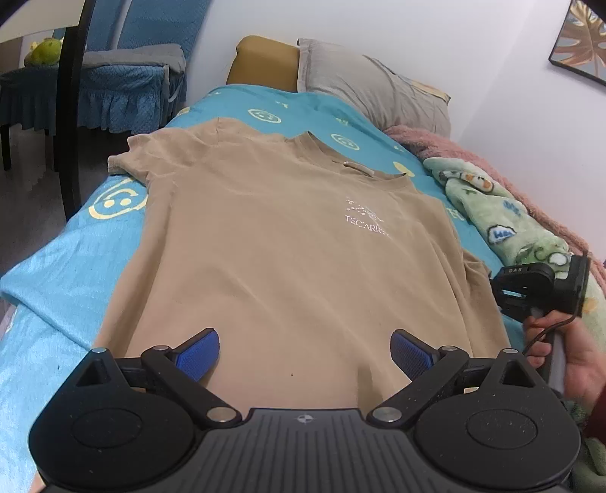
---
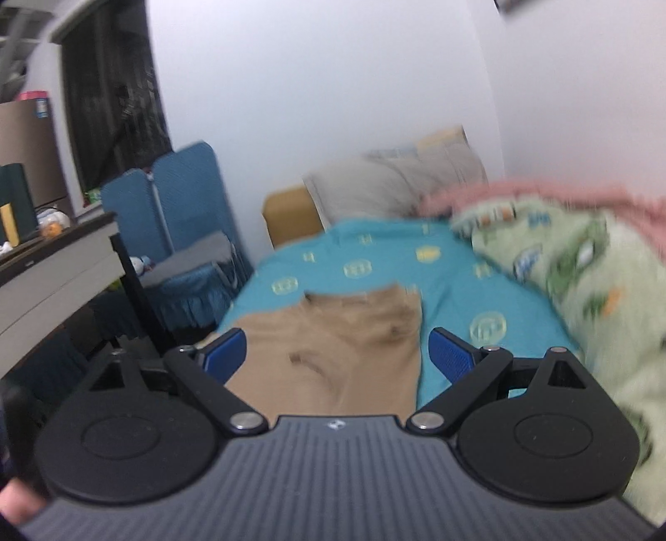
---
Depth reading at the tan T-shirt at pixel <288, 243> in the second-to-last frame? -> 25 cm
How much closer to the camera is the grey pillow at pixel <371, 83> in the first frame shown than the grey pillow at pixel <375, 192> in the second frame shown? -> 26 cm
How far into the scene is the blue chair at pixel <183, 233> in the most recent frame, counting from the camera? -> 138 cm
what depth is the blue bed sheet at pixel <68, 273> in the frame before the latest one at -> 16 cm
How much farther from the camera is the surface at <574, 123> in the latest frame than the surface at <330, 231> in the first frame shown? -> 36 cm
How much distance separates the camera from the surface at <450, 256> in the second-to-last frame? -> 34 cm
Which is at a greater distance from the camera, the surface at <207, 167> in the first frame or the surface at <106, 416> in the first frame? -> the surface at <207, 167> in the first frame
